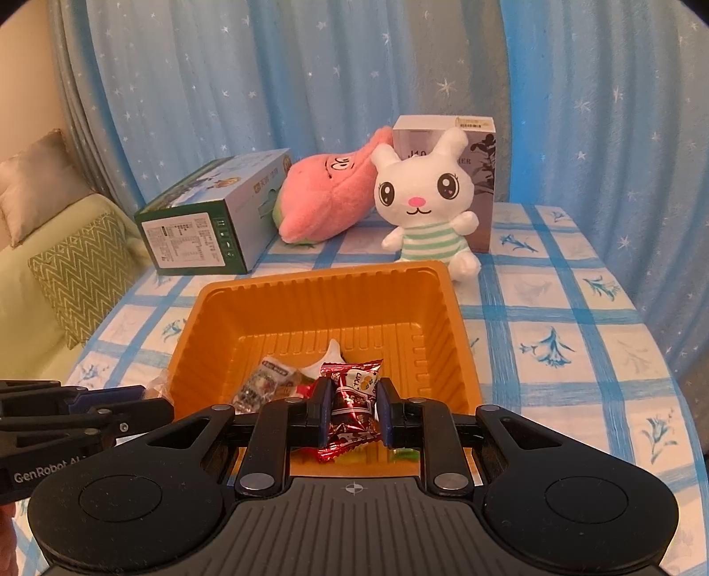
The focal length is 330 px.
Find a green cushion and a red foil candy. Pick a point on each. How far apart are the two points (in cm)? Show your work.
Green cushion: at (84, 273), depth ≈ 86.3 cm
Red foil candy: at (353, 426), depth ≈ 13.1 cm
Gap in the image plane ≈ 94.5 cm
Depth gap = 86.3 - 13.1 = 73.2 cm
Total distance = √(gap in the image plane² + depth gap²) = √(94.5² + 73.2²) = 119.5 cm
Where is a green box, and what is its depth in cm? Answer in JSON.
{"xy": [210, 223], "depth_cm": 43.7}
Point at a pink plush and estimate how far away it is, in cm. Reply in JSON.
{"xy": [326, 195], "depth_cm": 45.7}
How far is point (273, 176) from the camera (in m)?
0.54
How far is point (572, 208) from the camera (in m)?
0.54
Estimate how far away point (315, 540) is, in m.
0.04
